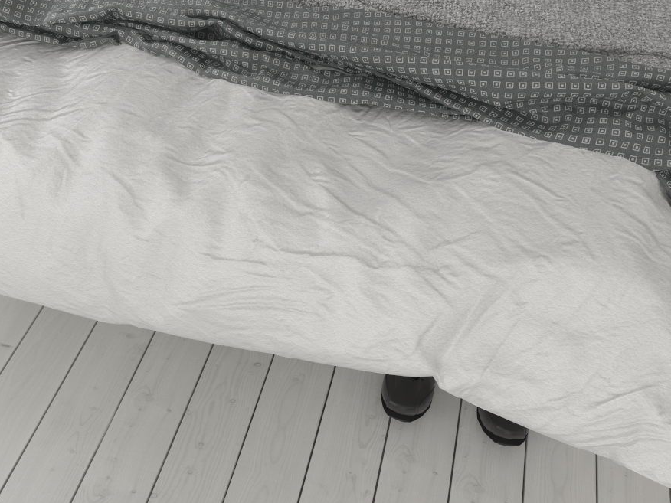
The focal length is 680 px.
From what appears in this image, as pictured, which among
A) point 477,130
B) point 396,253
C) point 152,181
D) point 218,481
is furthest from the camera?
point 218,481

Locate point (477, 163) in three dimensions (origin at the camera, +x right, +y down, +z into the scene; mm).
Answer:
(251, -156, 1203)

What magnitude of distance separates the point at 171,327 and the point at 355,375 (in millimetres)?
486

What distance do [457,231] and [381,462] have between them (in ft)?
1.97

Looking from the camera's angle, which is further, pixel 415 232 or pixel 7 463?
pixel 7 463

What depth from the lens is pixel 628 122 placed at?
1215mm

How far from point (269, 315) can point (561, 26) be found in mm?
874

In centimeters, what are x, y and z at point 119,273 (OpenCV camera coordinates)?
(-38, 4, 120)

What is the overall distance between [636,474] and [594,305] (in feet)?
1.73

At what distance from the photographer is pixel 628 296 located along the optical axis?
1.08 m

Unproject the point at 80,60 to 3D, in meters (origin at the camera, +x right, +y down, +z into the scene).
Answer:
(-0.53, -0.40, 1.40)

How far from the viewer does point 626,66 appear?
126 centimetres

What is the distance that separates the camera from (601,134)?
3.97 ft

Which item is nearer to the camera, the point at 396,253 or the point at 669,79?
the point at 396,253

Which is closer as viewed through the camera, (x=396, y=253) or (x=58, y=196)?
(x=396, y=253)

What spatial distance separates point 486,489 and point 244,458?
1.62 feet

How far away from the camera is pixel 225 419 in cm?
146

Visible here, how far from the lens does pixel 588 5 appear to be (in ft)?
4.88

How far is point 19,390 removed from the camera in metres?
1.48

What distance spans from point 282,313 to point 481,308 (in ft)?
1.07

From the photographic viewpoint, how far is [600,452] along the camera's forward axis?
1.10m

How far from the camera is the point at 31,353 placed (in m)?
1.55

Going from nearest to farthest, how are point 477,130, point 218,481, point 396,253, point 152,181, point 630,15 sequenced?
1. point 396,253
2. point 152,181
3. point 477,130
4. point 218,481
5. point 630,15
